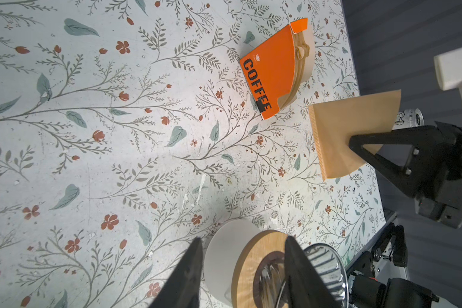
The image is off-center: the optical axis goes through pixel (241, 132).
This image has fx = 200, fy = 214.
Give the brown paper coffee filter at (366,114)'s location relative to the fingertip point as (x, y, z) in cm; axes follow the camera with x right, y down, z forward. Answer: (14.9, -7.3, 14.6)
